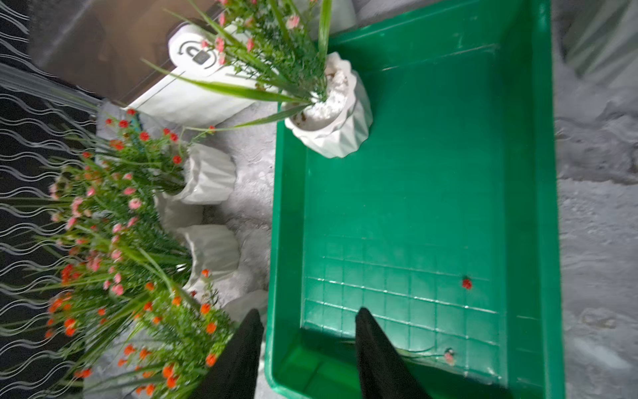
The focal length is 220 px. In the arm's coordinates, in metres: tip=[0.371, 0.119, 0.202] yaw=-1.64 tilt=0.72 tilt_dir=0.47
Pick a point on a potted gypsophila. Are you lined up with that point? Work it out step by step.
Potted gypsophila: at (304, 78)
Spot straight below the gripper: (376, 263)
Offset right in the picture ≈ -0.044 m
Offset up in the picture ≈ 0.165 m
Picture right, in the arm's axes = (cos(yaw), sin(yaw)) = (cos(-1.64), sin(-1.64)) = (-0.069, -0.998)
Picture up, in the arm's axes = (-sin(yaw), cos(yaw)) = (0.998, -0.069)
Move = offset right × picture right + offset up × picture up = -0.044 × (-0.069, -0.998) + 0.165 × (0.998, -0.069) = (0.168, 0.033) m
New position = tip + move = (0.371, 0.119) + (0.168, 0.033) = (0.539, 0.152) m
Length of the move = √(0.168² + 0.033²) = 0.171 m
Lined up (within 0.02 m)? 0.171 ≥ 0.02, so no
